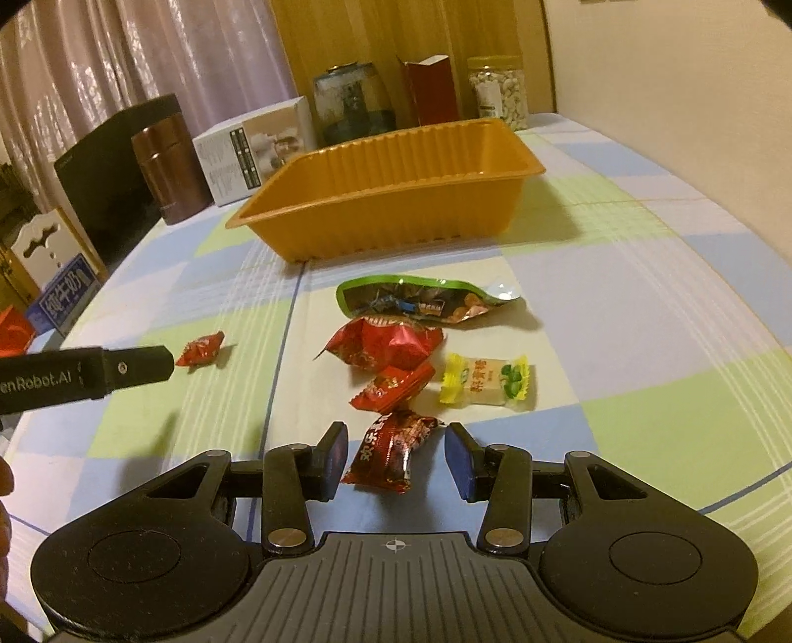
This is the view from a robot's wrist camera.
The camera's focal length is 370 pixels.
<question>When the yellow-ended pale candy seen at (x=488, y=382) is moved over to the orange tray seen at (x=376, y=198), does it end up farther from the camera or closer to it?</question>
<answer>farther</answer>
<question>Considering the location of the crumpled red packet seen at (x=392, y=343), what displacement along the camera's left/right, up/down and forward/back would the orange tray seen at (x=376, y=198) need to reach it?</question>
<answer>0.012 m right, 0.110 m down, 0.076 m back</answer>
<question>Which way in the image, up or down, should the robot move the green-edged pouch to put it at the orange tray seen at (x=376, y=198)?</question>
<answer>up</answer>
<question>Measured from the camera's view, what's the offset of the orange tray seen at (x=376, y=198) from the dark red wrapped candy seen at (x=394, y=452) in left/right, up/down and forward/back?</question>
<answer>0.013 m left, 0.155 m up, 0.121 m forward</answer>
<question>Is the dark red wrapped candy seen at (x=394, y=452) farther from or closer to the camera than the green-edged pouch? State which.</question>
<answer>closer</answer>
